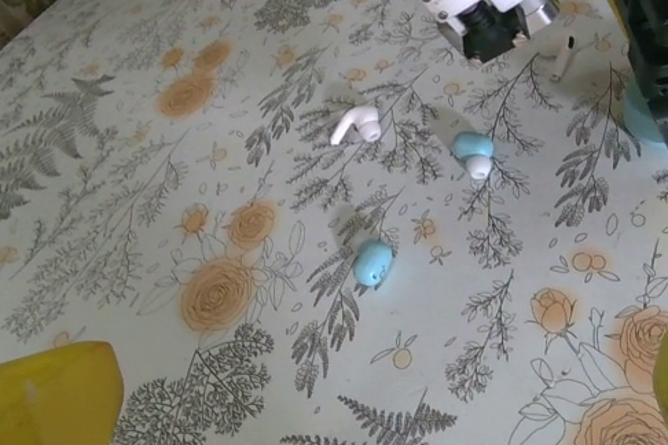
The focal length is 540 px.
Question: If we want the pale-blue earbud at (371, 261) and the blue-and-white earbud at (473, 150) less likely to touch, which way should the pale-blue earbud at (371, 261) be nudged sideways in the picture, left or right?
[a] right
[b] left
Answer: b

Question: If the blue-and-white earbud at (473, 150) and the white earbud at (358, 122) traded places in a tray, with the blue-and-white earbud at (473, 150) moving to where the white earbud at (358, 122) is, which way in the image would the blue-and-white earbud at (473, 150) move, left or right?
[a] left
[b] right
Answer: a

Question: If the image were displayed upside down on a monitor, which of the blue-and-white earbud at (473, 150) or the pale-blue earbud at (371, 261) would a viewer see further down the screen?
[a] the pale-blue earbud
[b] the blue-and-white earbud
Answer: b

Question: A horizontal line sweeps down the photo from the top edge. Which of the pale-blue earbud at (371, 261) or the blue-and-white earbud at (473, 150) does it touch first?
[a] the blue-and-white earbud
[b] the pale-blue earbud
Answer: a

